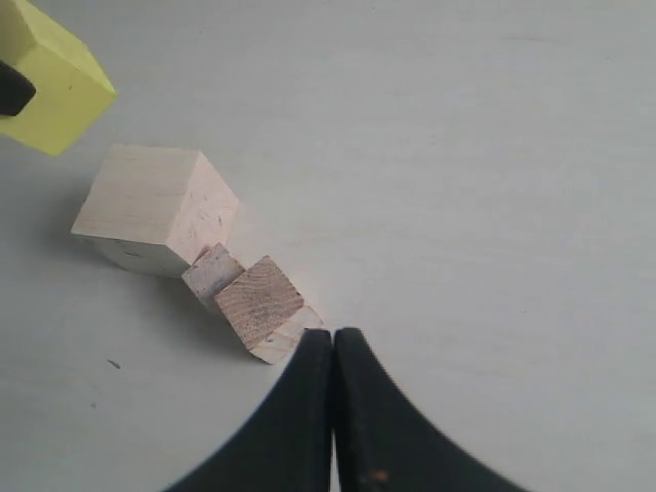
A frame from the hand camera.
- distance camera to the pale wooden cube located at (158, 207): 36.1 cm
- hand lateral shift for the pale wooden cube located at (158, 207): 11.9 cm left
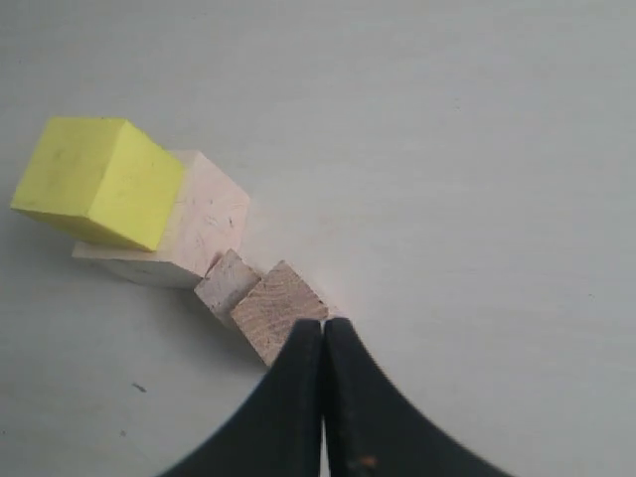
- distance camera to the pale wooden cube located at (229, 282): 32.6 cm
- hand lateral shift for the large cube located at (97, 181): 11.7 cm left
